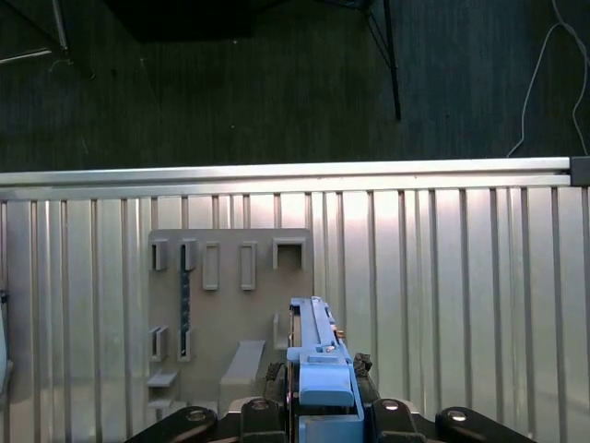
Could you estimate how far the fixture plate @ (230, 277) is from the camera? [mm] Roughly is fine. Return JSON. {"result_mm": 456}
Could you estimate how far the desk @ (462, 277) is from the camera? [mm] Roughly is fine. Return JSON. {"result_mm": 466}
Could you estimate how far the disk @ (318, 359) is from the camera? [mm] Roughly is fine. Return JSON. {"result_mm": 139}
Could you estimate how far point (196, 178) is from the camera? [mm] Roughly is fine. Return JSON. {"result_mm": 468}
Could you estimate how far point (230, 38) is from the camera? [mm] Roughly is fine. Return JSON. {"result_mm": 1291}
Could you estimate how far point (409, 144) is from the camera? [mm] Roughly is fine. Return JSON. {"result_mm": 1290}
